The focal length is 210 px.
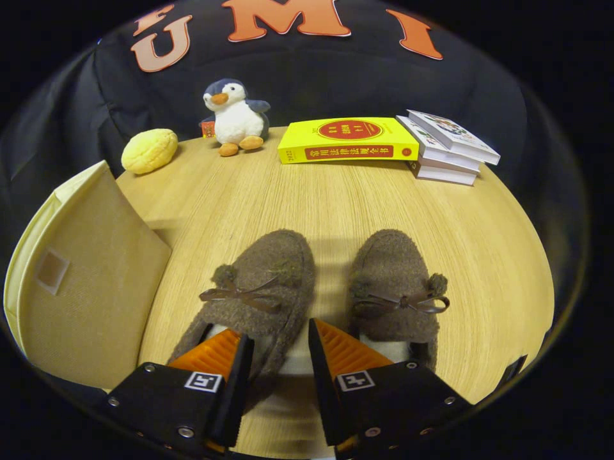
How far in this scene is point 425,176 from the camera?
341 mm

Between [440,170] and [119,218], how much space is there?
50.5cm

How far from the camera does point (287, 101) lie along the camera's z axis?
540 mm

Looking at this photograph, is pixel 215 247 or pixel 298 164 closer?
pixel 215 247

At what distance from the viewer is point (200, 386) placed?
49 millimetres

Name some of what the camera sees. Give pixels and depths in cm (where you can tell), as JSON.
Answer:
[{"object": "plush penguin", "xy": [236, 117], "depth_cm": 38.4}, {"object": "beige fabric storage box", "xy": [84, 287]}, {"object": "wooden table", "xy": [340, 198], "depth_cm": 30.9}, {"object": "thick yellow book", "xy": [348, 141], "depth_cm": 33.7}, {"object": "yellow bun-shaped toy", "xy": [148, 150], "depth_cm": 37.8}]

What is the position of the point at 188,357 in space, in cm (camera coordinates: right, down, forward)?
(-5.8, 7.5, 7.5)

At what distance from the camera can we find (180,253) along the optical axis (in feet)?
0.825

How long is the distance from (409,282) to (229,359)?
0.448 feet

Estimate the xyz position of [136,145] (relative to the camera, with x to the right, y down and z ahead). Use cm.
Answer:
(-42.1, -25.9, 35.8)

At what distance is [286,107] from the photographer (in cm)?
55.6

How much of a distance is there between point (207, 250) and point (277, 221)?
10.7 centimetres

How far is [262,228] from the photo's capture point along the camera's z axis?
27.9 cm

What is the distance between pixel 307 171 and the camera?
0.364 m

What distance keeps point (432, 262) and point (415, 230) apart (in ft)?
0.189

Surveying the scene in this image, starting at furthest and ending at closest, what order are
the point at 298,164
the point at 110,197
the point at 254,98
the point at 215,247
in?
the point at 254,98
the point at 298,164
the point at 215,247
the point at 110,197

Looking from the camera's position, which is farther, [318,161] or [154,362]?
[318,161]

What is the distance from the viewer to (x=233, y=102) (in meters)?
0.362
